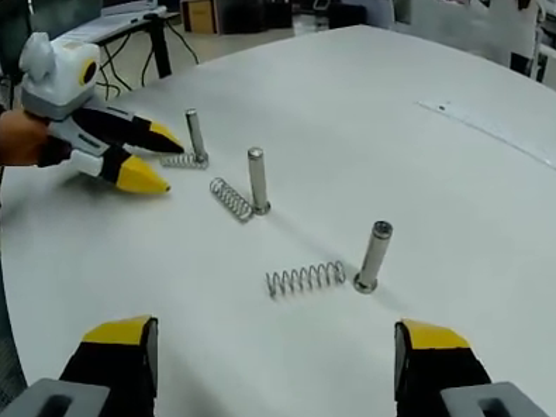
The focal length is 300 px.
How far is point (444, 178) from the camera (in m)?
0.273
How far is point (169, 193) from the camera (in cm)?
27.9
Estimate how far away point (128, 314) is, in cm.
18.3
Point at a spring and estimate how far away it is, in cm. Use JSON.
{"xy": [325, 274], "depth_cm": 20.1}
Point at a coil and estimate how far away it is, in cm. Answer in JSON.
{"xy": [192, 161], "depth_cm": 31.4}
